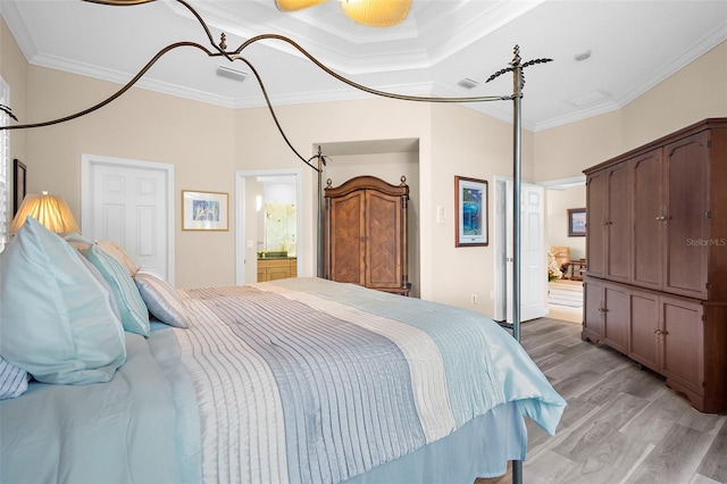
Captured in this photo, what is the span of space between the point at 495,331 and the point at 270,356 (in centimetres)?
99

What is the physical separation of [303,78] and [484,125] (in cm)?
240

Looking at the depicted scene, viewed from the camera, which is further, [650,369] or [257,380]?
[650,369]

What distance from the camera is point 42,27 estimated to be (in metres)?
2.83

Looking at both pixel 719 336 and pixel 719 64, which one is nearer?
pixel 719 336

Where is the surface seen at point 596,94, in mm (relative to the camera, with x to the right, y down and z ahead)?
(2770, -1745, 4074)

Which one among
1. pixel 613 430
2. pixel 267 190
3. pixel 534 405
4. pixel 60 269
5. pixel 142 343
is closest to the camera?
pixel 60 269

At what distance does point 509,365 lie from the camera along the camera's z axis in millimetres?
1482

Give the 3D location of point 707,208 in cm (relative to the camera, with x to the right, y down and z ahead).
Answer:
(238, -23, 238)

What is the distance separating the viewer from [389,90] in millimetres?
4035

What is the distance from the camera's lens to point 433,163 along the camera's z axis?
401 cm

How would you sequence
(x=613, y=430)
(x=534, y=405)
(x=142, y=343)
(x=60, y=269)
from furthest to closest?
(x=613, y=430) > (x=534, y=405) > (x=142, y=343) > (x=60, y=269)

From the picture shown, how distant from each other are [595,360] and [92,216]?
524cm

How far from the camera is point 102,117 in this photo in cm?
355

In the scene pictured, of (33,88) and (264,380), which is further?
(33,88)

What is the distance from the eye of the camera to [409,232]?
15.0 feet

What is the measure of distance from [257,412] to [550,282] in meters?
8.69

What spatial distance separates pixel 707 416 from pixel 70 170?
18.5ft

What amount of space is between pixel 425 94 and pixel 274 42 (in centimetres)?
177

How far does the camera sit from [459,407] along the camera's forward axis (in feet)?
4.34

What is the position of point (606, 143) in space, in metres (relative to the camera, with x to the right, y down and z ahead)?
(3.11, -1.26, 4.40)

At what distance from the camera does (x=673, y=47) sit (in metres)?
3.07

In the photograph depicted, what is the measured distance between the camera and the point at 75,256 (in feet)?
3.39
